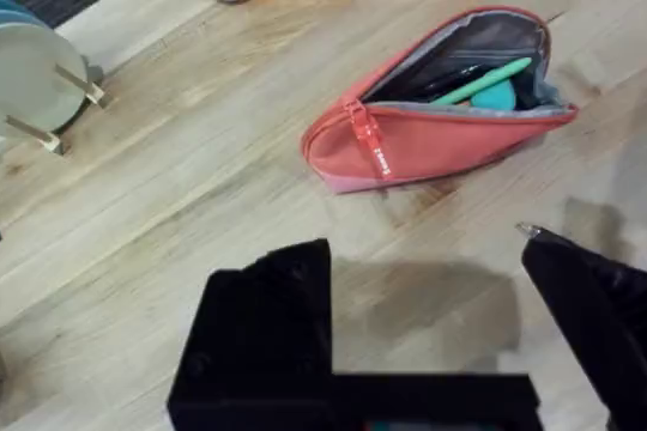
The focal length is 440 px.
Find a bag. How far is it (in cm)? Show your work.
Pixel: (386, 139)
Endpoints: (315, 170), (549, 51)
Size in pixels = √((549 − 315)² + (170 − 51)²) = 263 px
Physical size ≈ 22.8 cm
Depth = focal length × physical size ÷ size in pixels = 440 × 22.8 ÷ 263 = 38.1 cm
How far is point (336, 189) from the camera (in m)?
0.422
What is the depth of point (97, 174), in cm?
46.5
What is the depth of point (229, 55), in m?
0.471
